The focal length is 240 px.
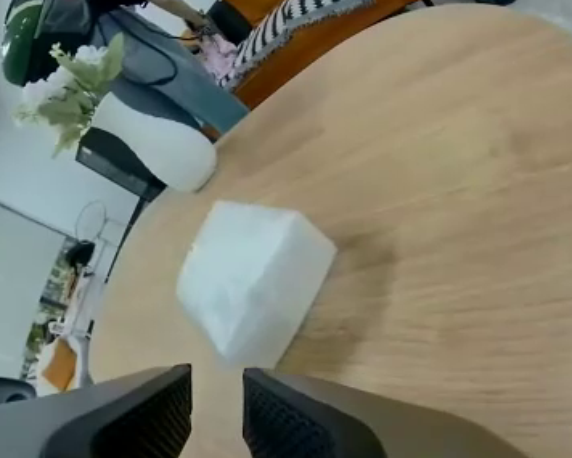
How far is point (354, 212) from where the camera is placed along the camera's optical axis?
17.2 cm

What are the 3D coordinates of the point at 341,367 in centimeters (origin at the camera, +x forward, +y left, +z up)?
(12.7, -3.4, -7.5)

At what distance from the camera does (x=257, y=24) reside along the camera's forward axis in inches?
45.68

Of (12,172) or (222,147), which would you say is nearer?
(222,147)

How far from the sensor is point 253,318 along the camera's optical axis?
0.125m

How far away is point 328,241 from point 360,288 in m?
0.035

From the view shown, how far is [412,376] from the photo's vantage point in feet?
0.341

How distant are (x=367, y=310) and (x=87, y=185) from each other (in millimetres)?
3454

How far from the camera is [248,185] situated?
11.21 inches

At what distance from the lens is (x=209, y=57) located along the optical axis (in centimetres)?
109.3

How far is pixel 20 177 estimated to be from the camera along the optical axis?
1762mm

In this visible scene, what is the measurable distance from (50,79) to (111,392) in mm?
409

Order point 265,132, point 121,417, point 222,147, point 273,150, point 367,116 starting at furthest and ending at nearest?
point 222,147 → point 265,132 → point 273,150 → point 367,116 → point 121,417

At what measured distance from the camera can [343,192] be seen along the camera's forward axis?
18.7 centimetres

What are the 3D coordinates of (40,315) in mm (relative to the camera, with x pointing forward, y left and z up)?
(1791, 2794, -1004)

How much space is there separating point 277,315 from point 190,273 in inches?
3.20

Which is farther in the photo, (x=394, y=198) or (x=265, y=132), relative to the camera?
(x=265, y=132)
